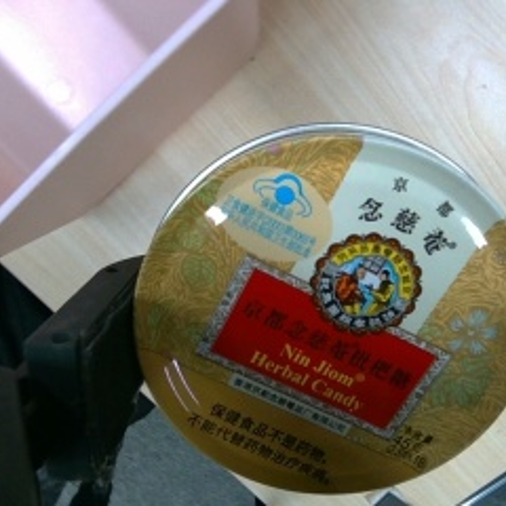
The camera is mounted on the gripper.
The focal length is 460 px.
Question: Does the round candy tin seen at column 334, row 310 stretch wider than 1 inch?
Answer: yep

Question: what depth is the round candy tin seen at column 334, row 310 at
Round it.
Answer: Its depth is about 3 inches.

